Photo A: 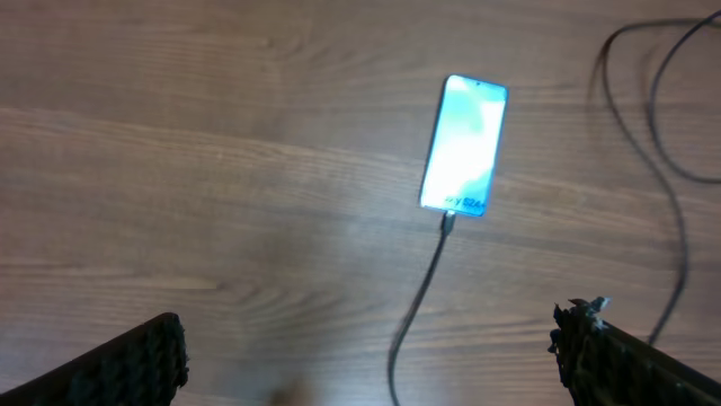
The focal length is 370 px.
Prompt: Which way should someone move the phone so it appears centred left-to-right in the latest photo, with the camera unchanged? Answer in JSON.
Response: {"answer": "left"}

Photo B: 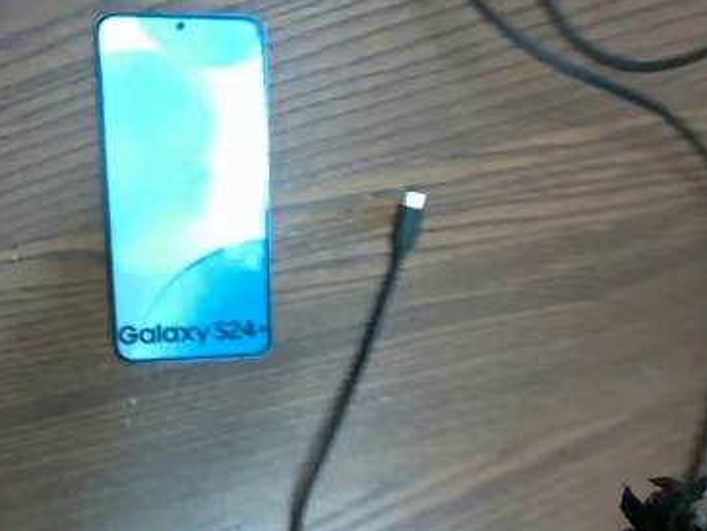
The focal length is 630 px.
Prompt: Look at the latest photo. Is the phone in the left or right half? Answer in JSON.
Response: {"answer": "left"}

